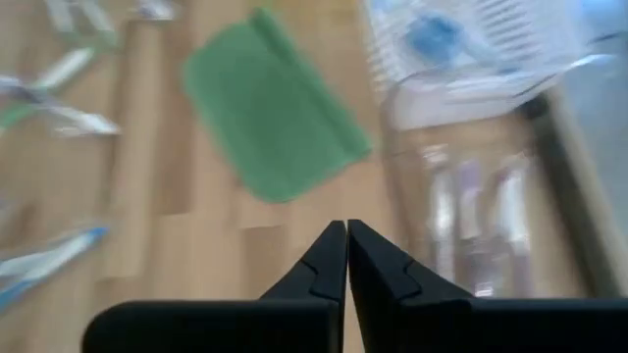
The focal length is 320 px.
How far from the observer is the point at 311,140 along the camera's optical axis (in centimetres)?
29.2

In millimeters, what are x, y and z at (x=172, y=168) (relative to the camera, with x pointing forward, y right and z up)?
(293, -137, 7)

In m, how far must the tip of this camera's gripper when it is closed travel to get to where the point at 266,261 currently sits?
0.174

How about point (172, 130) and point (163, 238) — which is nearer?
point (163, 238)

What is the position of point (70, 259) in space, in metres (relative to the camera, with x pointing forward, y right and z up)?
(0.266, -0.211, -0.071)

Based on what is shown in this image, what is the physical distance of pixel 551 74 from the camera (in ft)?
0.721

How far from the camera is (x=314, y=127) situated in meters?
0.294

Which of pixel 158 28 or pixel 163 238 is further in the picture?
pixel 158 28

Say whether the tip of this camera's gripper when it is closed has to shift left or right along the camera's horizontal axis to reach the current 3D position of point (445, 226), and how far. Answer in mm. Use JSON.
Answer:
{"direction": "right", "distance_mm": 93}

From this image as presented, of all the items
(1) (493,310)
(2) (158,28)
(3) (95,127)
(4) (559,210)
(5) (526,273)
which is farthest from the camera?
(2) (158,28)

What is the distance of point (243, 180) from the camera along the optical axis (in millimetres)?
288

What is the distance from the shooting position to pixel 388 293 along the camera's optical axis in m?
0.061

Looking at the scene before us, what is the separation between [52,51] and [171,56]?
129 mm

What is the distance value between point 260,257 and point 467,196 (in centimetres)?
18.7

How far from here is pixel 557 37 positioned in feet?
0.804

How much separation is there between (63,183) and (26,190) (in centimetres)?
3.2

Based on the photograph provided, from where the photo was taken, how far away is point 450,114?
0.270m

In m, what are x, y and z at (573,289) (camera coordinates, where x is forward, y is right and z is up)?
(0.251, 0.202, -0.091)

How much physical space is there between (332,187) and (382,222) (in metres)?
0.053

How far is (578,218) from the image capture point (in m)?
0.261

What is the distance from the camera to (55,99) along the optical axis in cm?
31.8

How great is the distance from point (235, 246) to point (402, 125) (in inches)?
7.14

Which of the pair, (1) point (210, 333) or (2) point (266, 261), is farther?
(2) point (266, 261)

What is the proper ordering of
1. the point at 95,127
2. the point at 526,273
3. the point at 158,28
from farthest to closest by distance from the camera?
1. the point at 158,28
2. the point at 95,127
3. the point at 526,273

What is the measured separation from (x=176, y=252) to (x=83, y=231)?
0.280 ft

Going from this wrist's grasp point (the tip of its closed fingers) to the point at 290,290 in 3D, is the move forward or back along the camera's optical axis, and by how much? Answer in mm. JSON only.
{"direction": "back", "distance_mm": 49}

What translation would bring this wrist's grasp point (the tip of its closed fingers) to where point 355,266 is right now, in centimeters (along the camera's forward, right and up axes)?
(-2.3, -0.1, -0.6)
